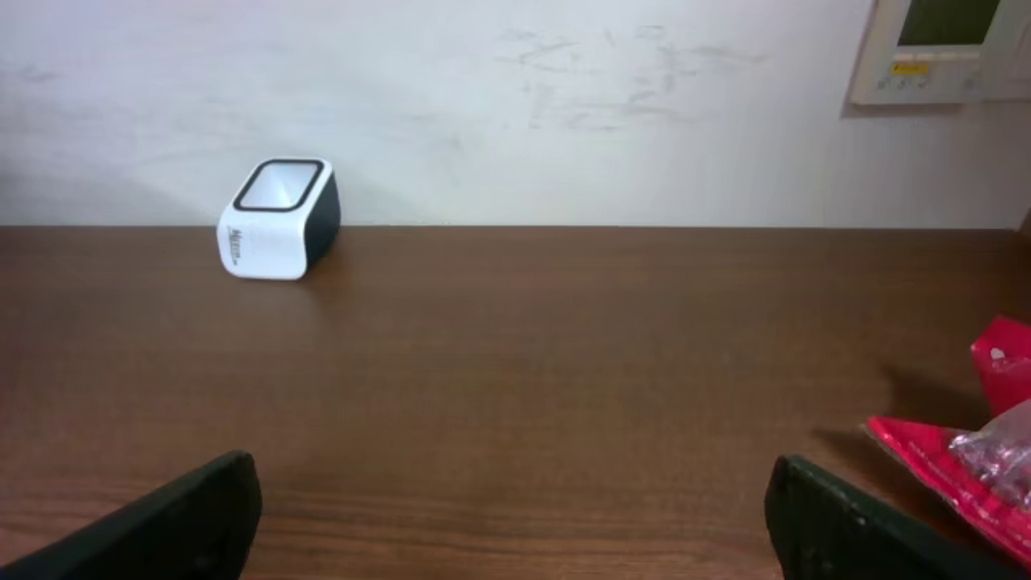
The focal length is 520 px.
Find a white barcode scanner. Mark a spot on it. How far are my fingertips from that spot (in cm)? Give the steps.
Where the fingertips would meet: pixel (509, 480), depth ~ 9.5 cm
White barcode scanner: pixel (281, 216), depth ~ 49.8 cm
Ahead = object depth - fingertip depth = 49.8 - 9.5 = 40.3 cm
Right of the fingertips ~ -21.9 cm
Down from the fingertips ~ -10.3 cm
Total distance = sqrt(ahead**2 + right**2 + down**2) = sqrt(40.3**2 + (-21.9)**2 + (-10.3)**2) = 47.0 cm
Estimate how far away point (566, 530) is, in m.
0.272
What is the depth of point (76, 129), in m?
0.599
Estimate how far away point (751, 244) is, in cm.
58.0
